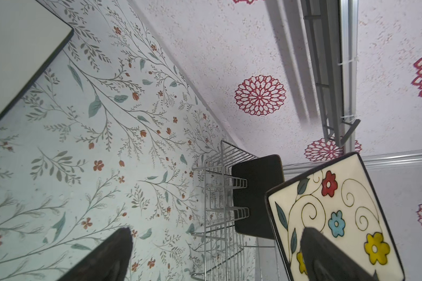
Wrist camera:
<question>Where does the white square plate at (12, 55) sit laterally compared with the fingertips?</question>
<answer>Left 23.2 cm</answer>
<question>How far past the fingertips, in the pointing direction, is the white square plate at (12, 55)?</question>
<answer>16.4 cm</answer>
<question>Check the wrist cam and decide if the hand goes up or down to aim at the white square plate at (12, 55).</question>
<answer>Up</answer>
